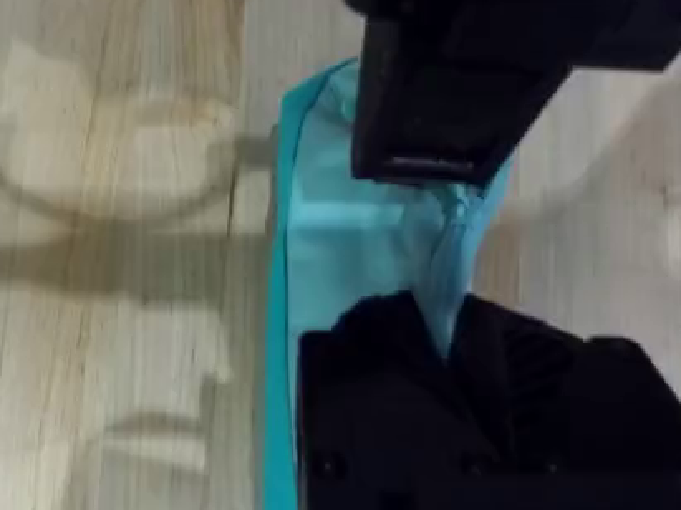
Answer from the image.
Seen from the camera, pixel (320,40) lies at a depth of 29 centimetres.
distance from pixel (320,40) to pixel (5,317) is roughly 19 centimetres
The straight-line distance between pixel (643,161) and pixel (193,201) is 22 centimetres.
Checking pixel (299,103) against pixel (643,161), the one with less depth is pixel (299,103).
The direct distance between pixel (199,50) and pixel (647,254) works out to 23 centimetres.
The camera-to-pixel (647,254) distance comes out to 31 centimetres.
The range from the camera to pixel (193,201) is 27 centimetres.
